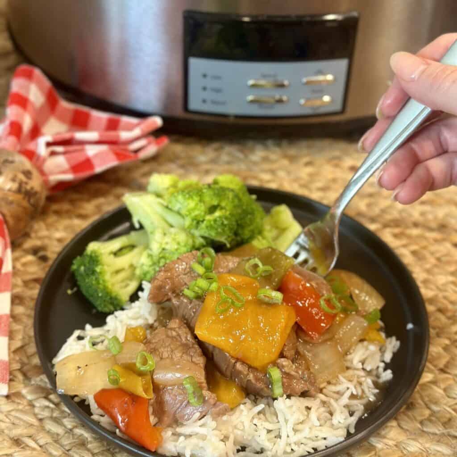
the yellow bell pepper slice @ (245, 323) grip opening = 4.1 cm
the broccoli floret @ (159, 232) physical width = 3.7 cm
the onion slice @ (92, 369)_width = 2.3 cm
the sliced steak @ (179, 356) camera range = 50.1 cm
